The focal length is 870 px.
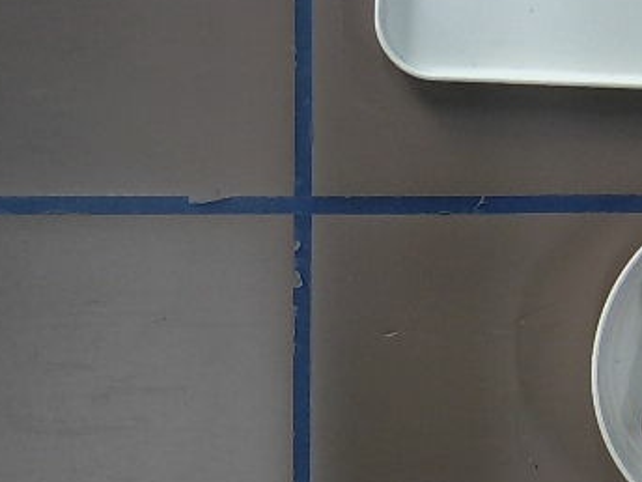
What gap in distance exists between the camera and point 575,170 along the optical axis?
0.492m

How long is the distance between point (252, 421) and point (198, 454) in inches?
1.45

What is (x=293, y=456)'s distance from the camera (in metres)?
0.493

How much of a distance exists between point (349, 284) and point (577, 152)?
14.8 cm

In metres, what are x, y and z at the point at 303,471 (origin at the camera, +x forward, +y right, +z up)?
(0.493, -0.010, -0.133)

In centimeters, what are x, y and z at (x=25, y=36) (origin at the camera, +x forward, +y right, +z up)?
(47.9, -16.2, 11.2)

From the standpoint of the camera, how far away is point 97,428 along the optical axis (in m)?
0.489

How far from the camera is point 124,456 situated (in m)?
0.490

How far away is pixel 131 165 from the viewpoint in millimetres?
484

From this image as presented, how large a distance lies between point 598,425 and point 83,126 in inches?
13.30

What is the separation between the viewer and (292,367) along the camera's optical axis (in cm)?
49.1

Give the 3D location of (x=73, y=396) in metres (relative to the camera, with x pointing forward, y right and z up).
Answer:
(0.487, -0.141, -0.089)

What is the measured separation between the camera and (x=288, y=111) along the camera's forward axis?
486mm

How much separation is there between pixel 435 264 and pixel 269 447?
0.465 feet

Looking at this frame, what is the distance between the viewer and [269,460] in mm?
493

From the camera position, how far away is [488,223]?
1.613 feet

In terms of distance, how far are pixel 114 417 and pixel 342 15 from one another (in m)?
0.259

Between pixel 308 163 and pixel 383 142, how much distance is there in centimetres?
4.3
